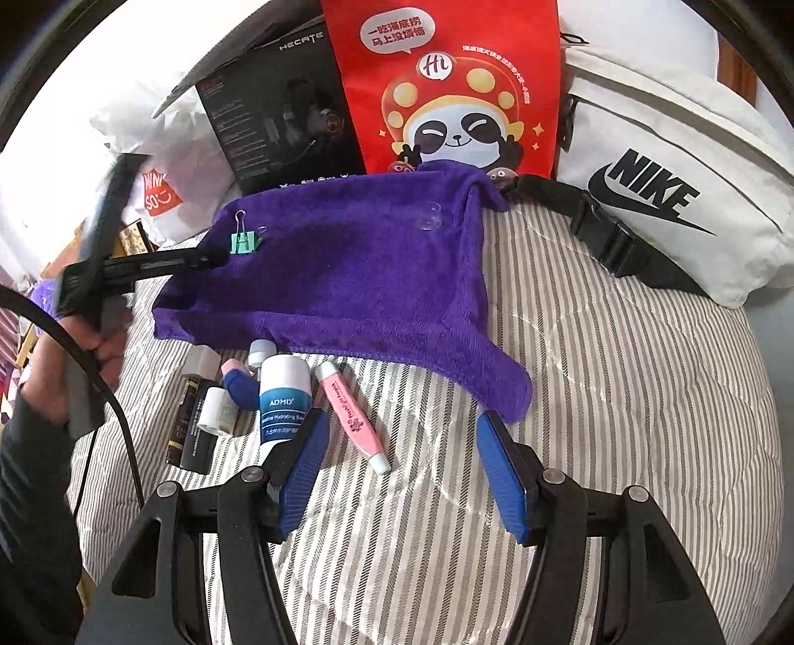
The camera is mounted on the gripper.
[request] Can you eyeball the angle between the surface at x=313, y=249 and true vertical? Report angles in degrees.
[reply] 89 deg
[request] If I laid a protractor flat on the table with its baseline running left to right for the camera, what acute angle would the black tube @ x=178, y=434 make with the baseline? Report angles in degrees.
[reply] 88 deg
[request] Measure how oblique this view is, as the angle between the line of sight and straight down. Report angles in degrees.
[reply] 38 deg
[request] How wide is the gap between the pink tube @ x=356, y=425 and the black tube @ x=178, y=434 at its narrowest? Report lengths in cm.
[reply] 11 centimetres
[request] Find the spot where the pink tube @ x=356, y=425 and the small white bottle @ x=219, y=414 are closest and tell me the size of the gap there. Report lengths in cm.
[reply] 7 centimetres
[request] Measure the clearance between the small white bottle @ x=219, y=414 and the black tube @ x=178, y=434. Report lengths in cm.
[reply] 2 centimetres
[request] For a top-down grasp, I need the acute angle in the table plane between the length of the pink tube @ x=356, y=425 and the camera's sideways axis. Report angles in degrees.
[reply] 58 deg
